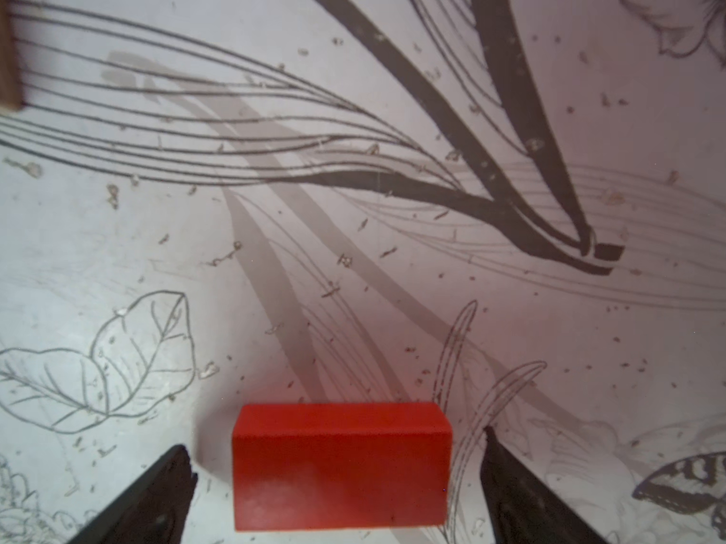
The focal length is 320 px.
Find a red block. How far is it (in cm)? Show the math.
Location: (331, 466)
Endpoints: (233, 467), (449, 464)
Apparent size = sqrt((449 - 233)^2 + (467 - 464)^2) = 216 px
Real size ≈ 6.0 cm
Distance from the camera = focal length * real size / apparent size = 320 * 6.0 / 216 = 8.9 cm
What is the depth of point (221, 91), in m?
0.085
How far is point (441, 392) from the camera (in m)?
0.103
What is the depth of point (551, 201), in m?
0.095
